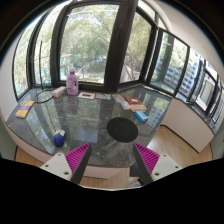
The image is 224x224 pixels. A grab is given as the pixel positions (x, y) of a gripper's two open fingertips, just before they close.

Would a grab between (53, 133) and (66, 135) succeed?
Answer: Yes

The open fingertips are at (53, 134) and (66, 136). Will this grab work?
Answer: Yes

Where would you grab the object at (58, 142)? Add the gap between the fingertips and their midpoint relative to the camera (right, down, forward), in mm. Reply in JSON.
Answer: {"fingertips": [[53, 136], [66, 139]], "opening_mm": 86, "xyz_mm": [-299, 151, 414]}

